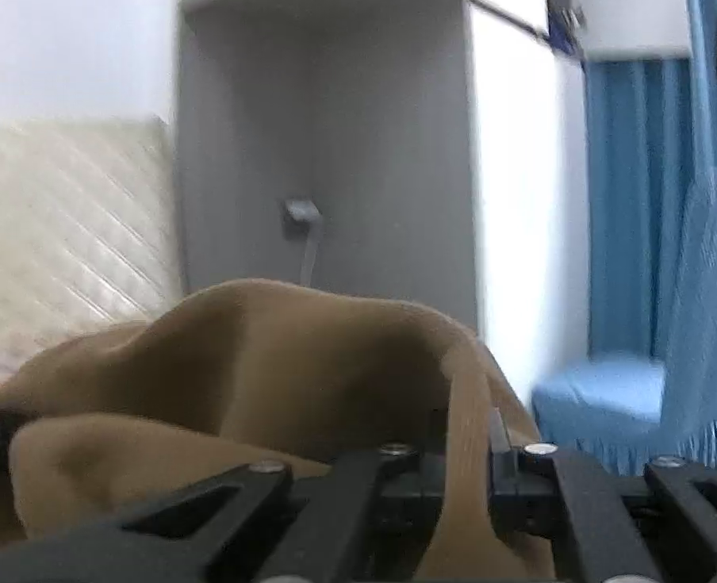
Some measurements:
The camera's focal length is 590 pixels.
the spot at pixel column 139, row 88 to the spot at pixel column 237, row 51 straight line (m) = 0.24
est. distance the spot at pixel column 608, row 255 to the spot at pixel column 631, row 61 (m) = 0.69
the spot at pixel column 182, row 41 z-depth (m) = 1.18
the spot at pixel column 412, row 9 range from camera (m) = 1.26
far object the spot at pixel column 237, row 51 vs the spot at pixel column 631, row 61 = spot at pixel column 631, row 61
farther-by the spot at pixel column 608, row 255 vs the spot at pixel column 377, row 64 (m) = 0.55
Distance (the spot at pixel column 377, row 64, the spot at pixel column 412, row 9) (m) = 0.16
